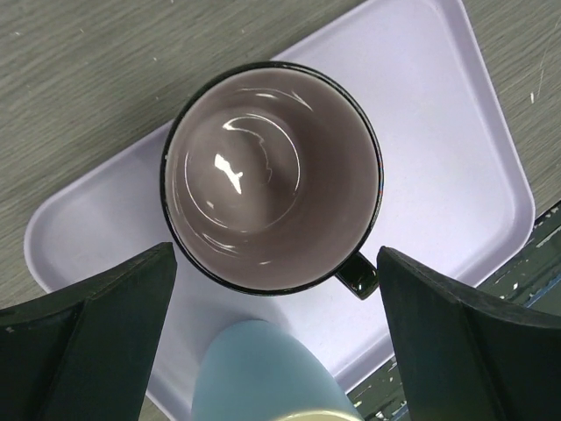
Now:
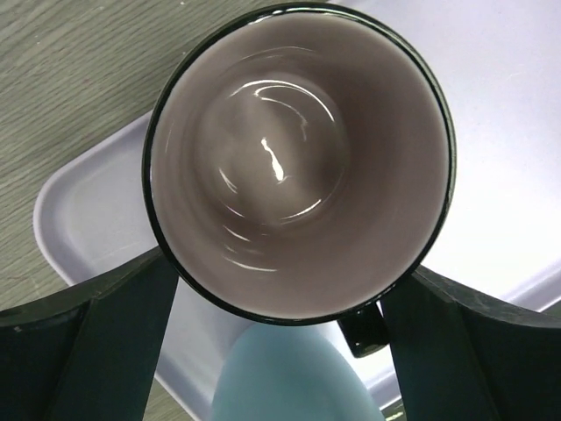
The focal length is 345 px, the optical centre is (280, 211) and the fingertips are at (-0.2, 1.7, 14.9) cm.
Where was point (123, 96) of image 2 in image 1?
[104, 134]
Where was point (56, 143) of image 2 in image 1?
[43, 176]
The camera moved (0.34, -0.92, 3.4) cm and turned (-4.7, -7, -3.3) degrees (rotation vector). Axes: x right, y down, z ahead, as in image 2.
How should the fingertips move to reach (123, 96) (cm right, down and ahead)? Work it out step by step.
Same point in image 1: (104, 134)
Lens distortion: small
With the camera's turn undone = (104, 134) rotated by (4.7, 7, 3.3) degrees = (156, 100)
Shift in x = 156 - 123 = 33 px
Pixels from centre = 156 - 280 = -124 px
Depth = (focal length * move right - pixels from centre * move ahead) / shift = (345 * 0.34 - (-124) * 3.4) / 33 = (117.3 - (-421.6)) / 33 = 538.9 / 33 = 16.3 cm
Right of the camera = (x - centre x) * depth / focal length = (123 - 280) * 16.3 / 345 = -7.4 cm
Down from the camera = (y - centre y) * depth / focal length = (96 - 211) * 16.3 / 345 = -5.4 cm
From the fingertips = (right, down, depth) - fingertips = (-7.4, -5.4, 16.3) - (-0.2, 1.7, 14.9) = (-7.2, -7.1, 1.4) cm
Between the fingers? no
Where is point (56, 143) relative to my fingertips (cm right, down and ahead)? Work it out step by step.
Same point in image 1: (43, 176)
Lens distortion: small
With the camera's turn undone = (43, 176) rotated by (4.7, 7, 3.3) degrees = (101, 139)
Shift in x = 101 - 56 = 45 px
Pixels from centre = 101 - 280 = -179 px
Depth = (focal length * move right - pixels from centre * move ahead) / shift = (345 * 0.34 - (-179) * 3.4) / 45 = (117.3 - (-608.6)) / 45 = 725.9 / 45 = 16.1 cm
Right of the camera = (x - centre x) * depth / focal length = (56 - 280) * 16.1 / 345 = -10.5 cm
Down from the camera = (y - centre y) * depth / focal length = (143 - 211) * 16.1 / 345 = -3.2 cm
From the fingertips = (right, down, depth) - fingertips = (-10.5, -3.2, 16.1) - (-0.2, 1.7, 14.9) = (-10.3, -4.9, 1.2) cm
Between the fingers? no
